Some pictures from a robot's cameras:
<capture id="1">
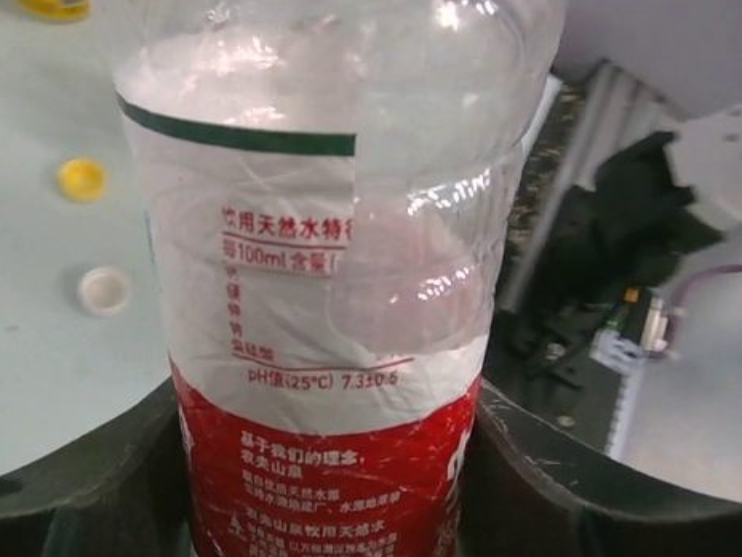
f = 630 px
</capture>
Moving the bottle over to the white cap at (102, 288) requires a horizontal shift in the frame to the left.
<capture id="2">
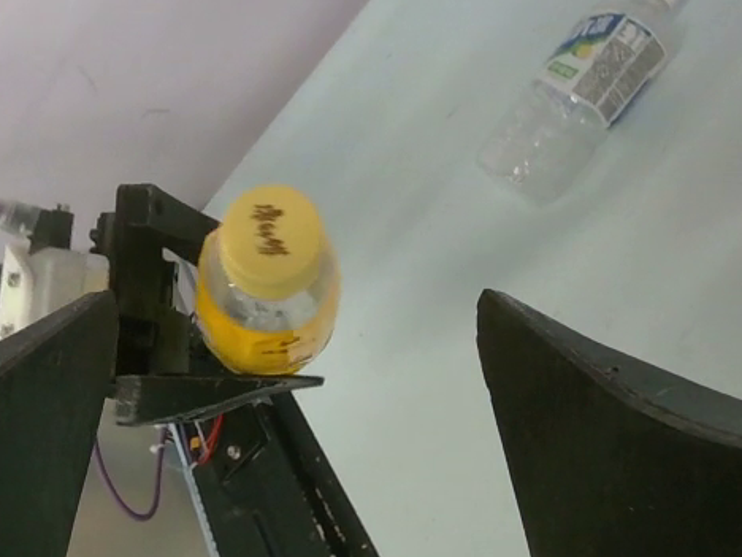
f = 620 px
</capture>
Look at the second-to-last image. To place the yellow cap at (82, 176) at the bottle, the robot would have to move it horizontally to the right in the image.
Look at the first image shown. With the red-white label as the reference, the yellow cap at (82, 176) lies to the left in the picture.
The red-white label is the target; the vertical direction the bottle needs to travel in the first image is down.
